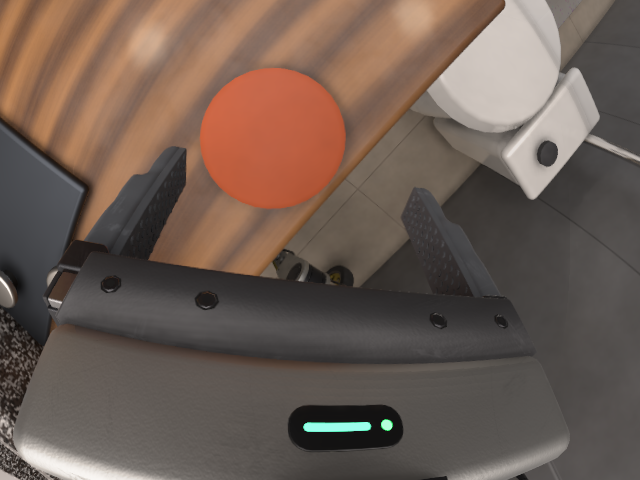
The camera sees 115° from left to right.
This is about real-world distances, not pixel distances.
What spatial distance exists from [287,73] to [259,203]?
0.336 feet

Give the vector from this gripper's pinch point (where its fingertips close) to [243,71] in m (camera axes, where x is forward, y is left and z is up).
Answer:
(0.055, 0.047, 0.095)

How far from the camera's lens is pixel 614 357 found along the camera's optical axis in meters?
0.470

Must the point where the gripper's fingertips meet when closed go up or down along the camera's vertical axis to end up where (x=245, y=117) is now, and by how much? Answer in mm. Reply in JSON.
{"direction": "up", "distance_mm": 61}

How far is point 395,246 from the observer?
140.1cm

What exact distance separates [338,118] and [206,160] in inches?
4.09

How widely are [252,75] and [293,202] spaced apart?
10.3cm

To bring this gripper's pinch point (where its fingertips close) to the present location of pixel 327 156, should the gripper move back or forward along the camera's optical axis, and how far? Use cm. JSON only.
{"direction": "forward", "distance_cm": 8.5}

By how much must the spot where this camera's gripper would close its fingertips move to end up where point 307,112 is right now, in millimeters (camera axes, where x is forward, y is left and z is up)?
(67, 0, 64)

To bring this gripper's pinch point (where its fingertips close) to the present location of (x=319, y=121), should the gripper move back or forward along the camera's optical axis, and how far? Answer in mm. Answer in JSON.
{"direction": "forward", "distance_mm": 71}

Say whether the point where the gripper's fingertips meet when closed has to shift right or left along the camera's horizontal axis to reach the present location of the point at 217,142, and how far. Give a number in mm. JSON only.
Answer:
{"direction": "left", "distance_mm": 67}

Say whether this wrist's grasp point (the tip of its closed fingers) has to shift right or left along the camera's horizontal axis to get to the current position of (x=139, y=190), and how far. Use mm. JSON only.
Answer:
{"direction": "left", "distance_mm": 55}

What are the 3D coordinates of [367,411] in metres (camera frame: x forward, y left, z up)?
(0.047, -0.008, -0.028)

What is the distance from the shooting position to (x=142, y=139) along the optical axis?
0.219 m

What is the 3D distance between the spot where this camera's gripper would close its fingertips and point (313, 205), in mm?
115

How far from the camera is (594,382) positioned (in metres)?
0.483

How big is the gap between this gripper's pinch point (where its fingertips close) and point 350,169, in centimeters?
11.3

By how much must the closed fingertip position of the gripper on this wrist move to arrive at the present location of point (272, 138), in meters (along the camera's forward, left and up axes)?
(0.074, 0.026, 0.047)

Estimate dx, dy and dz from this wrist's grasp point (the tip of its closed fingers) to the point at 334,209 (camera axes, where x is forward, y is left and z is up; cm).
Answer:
(113.1, -6.7, 9.6)

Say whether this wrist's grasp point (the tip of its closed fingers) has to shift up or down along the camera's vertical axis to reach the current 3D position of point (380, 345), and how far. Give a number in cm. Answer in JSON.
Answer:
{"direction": "down", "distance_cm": 4.8}
